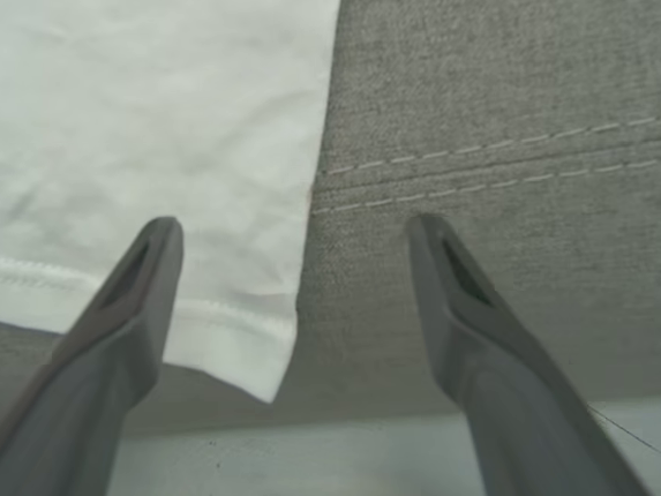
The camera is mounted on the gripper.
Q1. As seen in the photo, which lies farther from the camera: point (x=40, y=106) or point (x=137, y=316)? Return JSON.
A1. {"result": "point (x=40, y=106)"}

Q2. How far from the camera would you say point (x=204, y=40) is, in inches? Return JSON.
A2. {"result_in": 4.2}

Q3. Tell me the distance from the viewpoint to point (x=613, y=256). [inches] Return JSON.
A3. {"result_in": 4.6}

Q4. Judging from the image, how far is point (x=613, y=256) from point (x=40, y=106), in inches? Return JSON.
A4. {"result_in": 4.7}

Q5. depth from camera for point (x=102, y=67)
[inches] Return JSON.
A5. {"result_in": 4.4}

